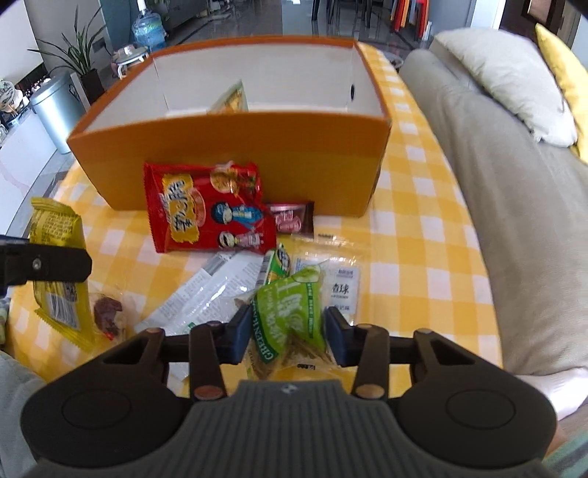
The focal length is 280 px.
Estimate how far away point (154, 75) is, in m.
0.316
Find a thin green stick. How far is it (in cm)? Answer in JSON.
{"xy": [276, 264], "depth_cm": 21.5}
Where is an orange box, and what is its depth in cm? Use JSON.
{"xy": [257, 147], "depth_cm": 20.0}
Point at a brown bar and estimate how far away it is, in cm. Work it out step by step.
Position in the image: (294, 217)
Edge pixels: (290, 203), (290, 234)
Size in the image = 234 - 203 = 31 px
Actual size ≈ 2.8 cm
Distance = focal length · actual size / size in the image = 280 · 2.8 / 31 = 25.3 cm
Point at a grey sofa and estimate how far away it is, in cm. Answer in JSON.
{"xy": [515, 220], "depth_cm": 33.0}
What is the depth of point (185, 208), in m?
0.220
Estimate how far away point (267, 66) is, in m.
0.322
